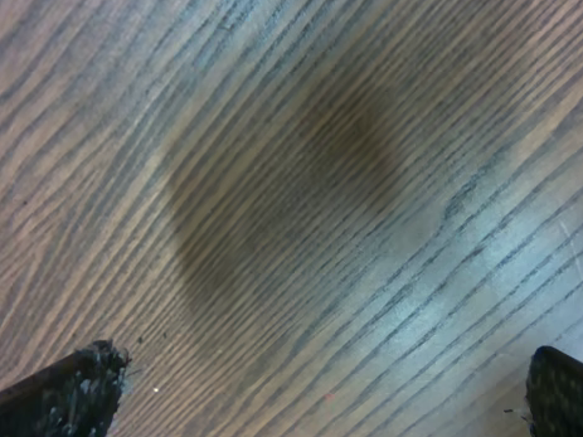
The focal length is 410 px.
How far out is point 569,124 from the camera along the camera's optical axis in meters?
0.125

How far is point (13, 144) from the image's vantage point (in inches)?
5.68

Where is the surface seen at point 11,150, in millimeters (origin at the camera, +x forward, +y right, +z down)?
(145, -93, -23)

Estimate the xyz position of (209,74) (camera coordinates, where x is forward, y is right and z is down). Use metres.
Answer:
(0.130, -0.025, -0.045)

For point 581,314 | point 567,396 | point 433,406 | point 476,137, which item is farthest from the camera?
point 433,406

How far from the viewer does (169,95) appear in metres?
0.134

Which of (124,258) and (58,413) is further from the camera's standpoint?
(124,258)

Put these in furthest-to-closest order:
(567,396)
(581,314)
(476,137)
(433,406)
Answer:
(433,406)
(581,314)
(476,137)
(567,396)

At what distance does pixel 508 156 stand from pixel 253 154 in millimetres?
86

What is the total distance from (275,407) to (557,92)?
0.536 feet

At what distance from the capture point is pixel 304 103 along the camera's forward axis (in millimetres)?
131

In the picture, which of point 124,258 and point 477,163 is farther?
point 124,258

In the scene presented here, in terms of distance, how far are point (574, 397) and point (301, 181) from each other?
0.317 ft

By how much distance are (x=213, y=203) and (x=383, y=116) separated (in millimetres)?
65

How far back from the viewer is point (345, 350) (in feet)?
0.542

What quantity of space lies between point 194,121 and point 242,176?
23 millimetres

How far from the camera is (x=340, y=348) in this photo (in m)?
0.165

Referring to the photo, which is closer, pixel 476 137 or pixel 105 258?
pixel 476 137

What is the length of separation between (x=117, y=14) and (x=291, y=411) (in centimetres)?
16.3

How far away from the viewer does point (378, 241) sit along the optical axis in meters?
0.146

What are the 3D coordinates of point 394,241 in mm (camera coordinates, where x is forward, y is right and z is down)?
(145, 38, 8)

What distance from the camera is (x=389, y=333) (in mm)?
160

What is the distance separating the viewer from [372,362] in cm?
16.6
